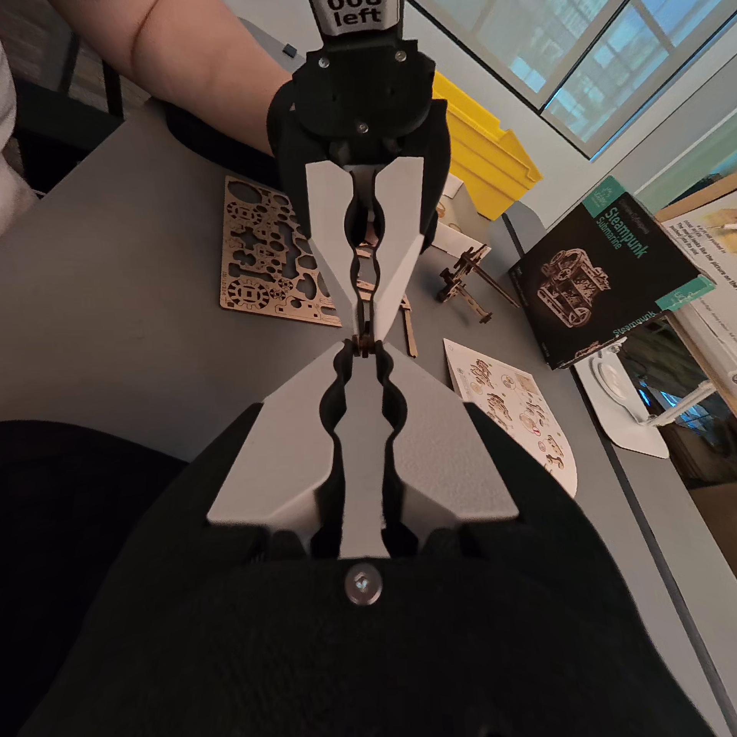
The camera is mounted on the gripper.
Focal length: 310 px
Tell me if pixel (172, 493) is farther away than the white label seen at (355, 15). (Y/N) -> N
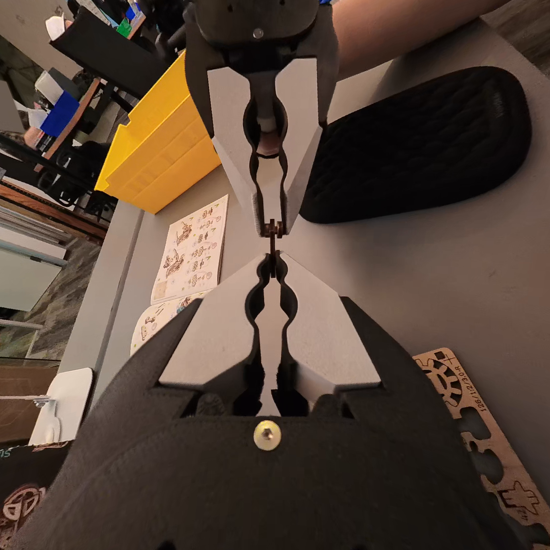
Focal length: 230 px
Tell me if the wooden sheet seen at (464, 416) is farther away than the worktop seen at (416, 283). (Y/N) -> N
